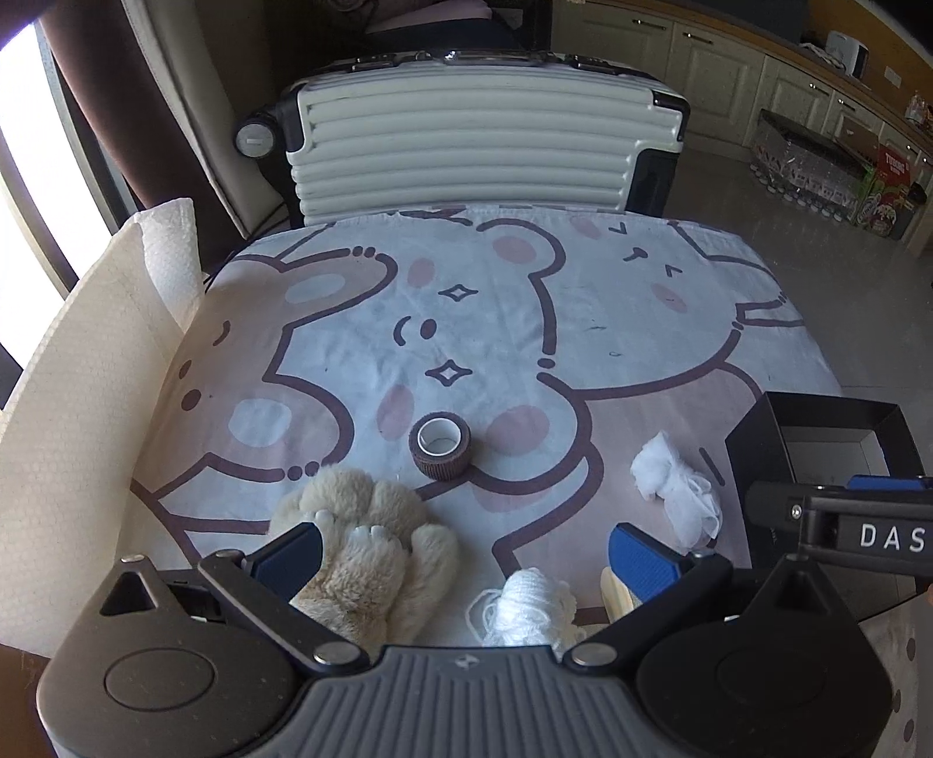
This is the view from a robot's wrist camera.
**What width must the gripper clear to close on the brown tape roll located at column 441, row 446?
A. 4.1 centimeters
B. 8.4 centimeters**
A

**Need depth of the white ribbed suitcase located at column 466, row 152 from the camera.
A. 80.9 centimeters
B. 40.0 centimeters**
B

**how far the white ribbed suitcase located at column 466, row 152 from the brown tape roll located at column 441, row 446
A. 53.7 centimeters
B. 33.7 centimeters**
B

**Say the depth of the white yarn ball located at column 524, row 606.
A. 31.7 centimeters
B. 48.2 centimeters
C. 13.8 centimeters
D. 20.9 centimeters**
D

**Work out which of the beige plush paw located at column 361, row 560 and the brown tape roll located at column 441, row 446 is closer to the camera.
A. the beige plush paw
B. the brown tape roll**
A

